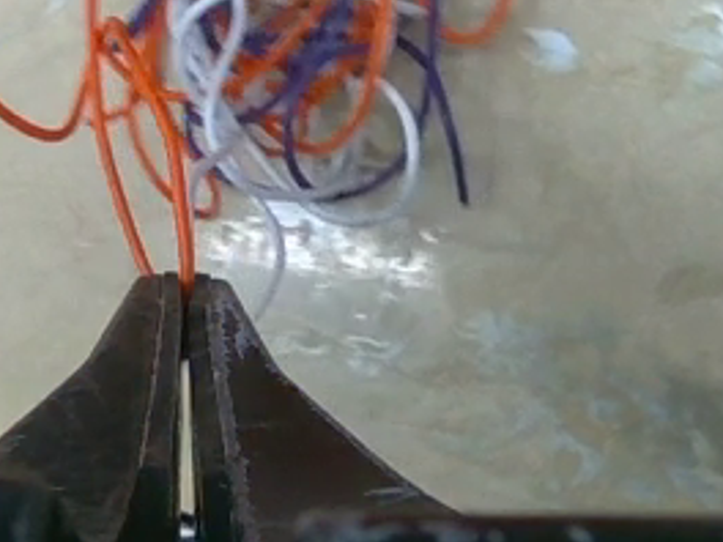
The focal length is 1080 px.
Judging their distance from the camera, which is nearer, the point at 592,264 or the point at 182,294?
the point at 182,294

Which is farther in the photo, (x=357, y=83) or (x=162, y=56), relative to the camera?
(x=162, y=56)

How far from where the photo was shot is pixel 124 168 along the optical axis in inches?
9.26

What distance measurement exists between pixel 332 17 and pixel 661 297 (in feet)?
0.26

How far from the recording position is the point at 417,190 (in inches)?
8.49

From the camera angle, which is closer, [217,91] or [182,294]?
[182,294]

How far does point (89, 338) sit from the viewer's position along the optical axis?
0.808 feet

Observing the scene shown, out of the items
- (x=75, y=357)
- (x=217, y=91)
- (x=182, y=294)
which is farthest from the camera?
(x=75, y=357)

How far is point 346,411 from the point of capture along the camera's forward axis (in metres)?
0.23

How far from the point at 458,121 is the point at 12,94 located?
105 millimetres

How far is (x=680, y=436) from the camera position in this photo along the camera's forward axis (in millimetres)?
209

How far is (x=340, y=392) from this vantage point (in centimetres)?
22.9

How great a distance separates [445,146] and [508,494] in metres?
0.07

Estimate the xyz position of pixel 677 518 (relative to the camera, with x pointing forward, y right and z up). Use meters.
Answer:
(0.036, 0.010, -0.008)

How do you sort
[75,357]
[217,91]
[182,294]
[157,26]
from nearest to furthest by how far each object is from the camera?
[182,294] < [217,91] < [157,26] < [75,357]

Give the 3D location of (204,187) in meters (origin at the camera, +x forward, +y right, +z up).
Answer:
(0.229, -0.034, 0.018)

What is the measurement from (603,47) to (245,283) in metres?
0.09

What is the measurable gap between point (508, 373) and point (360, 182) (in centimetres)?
4.7

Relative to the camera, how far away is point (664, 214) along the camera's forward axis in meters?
0.20

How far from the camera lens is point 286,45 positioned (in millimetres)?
193

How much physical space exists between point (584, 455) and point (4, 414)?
135mm

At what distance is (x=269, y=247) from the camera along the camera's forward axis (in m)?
0.23

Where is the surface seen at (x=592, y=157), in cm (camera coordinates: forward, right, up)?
(20.5, 4.2, 2.1)
